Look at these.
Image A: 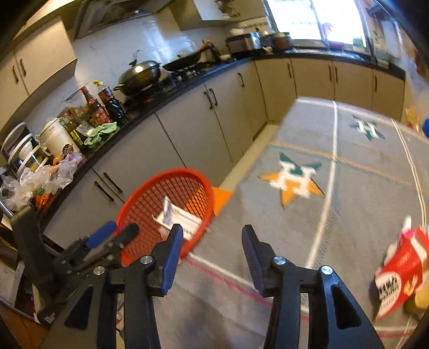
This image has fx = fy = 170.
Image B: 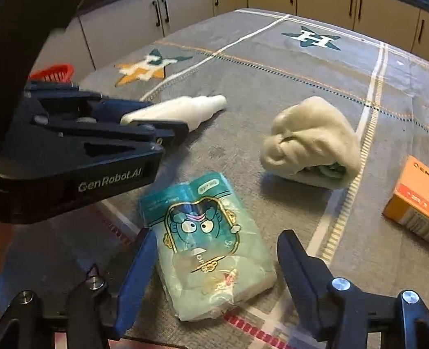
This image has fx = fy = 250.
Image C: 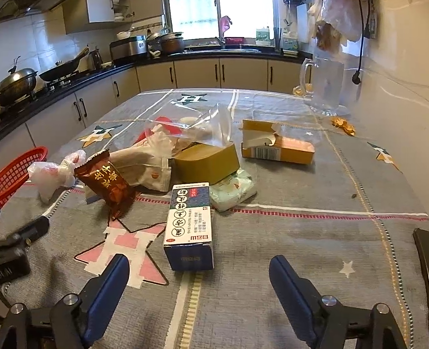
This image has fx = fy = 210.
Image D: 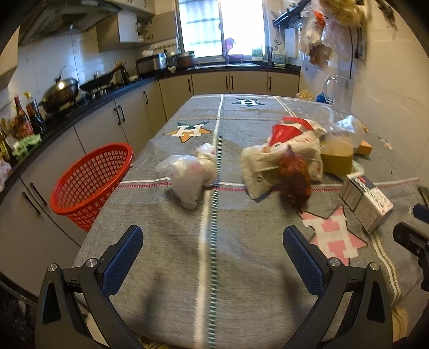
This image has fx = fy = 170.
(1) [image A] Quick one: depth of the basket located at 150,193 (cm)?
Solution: 34.9cm
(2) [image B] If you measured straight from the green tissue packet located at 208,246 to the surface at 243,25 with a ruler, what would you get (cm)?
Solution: 41.9cm
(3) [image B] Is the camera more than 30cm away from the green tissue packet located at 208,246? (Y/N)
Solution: N
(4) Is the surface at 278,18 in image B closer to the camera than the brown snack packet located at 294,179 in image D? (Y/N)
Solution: N
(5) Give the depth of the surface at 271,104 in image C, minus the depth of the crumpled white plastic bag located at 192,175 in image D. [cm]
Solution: 34.8cm
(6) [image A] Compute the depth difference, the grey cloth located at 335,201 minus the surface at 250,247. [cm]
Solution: 8.2cm
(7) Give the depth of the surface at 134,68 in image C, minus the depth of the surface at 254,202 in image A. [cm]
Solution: 133.4cm
